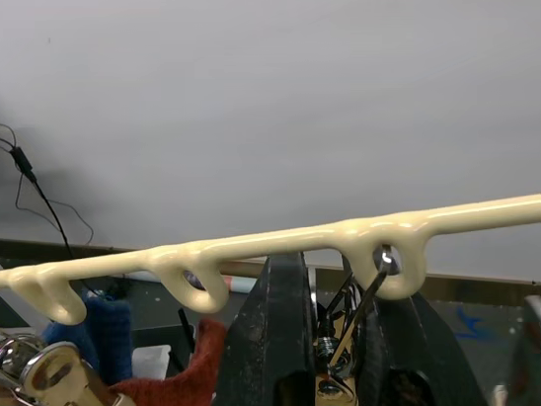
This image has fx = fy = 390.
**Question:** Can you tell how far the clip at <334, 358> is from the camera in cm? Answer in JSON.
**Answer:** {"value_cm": 7.4}

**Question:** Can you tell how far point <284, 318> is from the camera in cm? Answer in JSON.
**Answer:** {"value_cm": 6.7}

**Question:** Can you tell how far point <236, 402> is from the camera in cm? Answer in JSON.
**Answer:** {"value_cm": 5.8}

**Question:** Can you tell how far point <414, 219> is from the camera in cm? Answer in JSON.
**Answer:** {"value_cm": 6.5}

